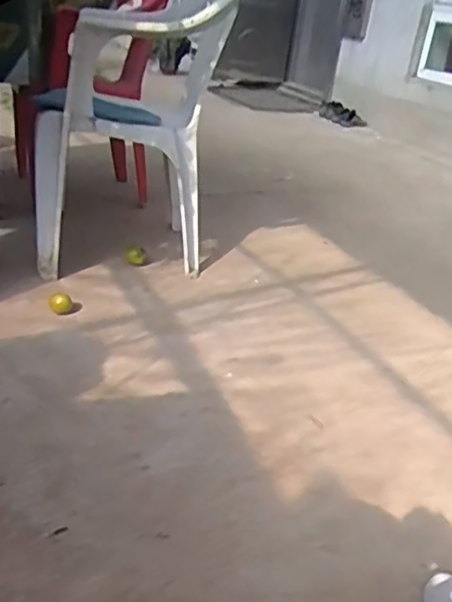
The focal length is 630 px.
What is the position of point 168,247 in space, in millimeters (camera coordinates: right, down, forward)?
(-180, -168, 2000)

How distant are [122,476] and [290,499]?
27.6 centimetres

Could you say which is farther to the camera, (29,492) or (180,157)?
(180,157)

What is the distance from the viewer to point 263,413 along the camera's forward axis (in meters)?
1.211

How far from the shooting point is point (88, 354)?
1312mm

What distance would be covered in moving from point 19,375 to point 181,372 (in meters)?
0.319

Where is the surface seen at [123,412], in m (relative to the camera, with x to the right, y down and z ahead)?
(-0.191, 0.209, 1.176)

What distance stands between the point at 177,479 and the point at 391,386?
0.573m

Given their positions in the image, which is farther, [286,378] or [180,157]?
[180,157]

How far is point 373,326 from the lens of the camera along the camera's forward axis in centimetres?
165.7

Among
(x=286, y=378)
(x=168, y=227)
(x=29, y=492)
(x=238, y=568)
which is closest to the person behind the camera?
(x=238, y=568)

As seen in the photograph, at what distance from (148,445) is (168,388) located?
177 mm

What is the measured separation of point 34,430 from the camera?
112.4 centimetres

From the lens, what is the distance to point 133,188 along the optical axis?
97.37 inches

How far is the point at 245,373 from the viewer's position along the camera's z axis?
1.342m

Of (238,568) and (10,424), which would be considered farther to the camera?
(10,424)

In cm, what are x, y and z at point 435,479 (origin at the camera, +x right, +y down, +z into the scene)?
(37.1, 31.7, 110.5)

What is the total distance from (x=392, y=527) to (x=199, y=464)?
1.065 feet

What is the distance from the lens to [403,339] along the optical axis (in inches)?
62.34

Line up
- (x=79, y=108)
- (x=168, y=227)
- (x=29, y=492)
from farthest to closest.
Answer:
1. (x=168, y=227)
2. (x=79, y=108)
3. (x=29, y=492)

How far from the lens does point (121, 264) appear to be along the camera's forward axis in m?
1.781

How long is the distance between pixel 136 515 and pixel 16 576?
0.180m

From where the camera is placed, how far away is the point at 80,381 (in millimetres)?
1217
